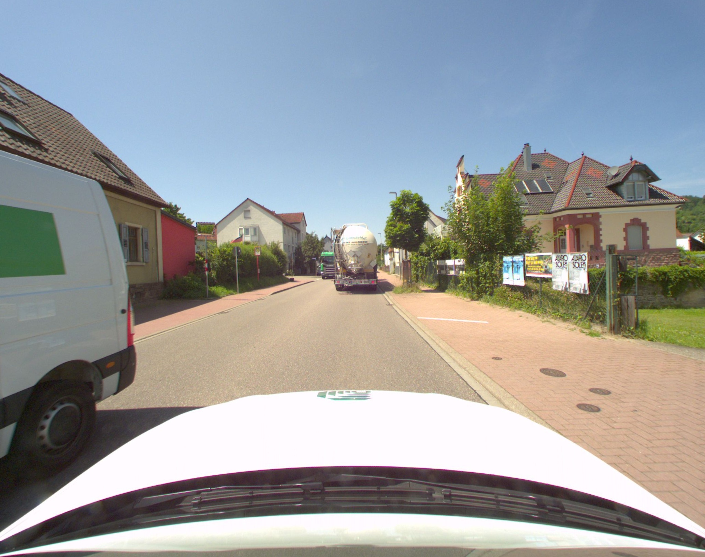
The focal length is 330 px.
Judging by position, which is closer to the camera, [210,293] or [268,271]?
[210,293]

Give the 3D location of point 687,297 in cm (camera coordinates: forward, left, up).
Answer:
(2298, -2216, -123)

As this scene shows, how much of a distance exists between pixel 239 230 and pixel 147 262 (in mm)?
49445

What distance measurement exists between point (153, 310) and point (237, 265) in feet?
53.7

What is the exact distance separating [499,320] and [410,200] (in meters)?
9.77

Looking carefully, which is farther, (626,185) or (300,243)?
(300,243)

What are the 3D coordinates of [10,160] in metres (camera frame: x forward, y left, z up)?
(2.35, 2.58, 0.88)

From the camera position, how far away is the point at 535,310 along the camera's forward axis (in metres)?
8.87

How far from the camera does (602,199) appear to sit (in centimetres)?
2847

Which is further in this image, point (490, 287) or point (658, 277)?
point (658, 277)

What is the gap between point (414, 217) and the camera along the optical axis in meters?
16.2

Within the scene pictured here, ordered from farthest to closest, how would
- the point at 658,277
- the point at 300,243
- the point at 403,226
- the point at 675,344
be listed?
the point at 300,243, the point at 658,277, the point at 403,226, the point at 675,344

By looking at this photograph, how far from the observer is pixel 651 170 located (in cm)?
2778

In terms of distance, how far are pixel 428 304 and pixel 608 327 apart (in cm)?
632

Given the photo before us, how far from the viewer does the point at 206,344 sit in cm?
684

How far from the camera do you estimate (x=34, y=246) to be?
237cm

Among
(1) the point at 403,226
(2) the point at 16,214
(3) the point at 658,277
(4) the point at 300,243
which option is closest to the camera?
(2) the point at 16,214

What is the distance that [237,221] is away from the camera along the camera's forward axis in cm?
5062

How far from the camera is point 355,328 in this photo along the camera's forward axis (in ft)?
27.1

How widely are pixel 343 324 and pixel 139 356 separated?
5.76 metres

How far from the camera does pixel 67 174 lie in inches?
113

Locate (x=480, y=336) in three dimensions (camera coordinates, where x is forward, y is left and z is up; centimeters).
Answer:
(685, -257, -115)

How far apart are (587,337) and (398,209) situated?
11342mm
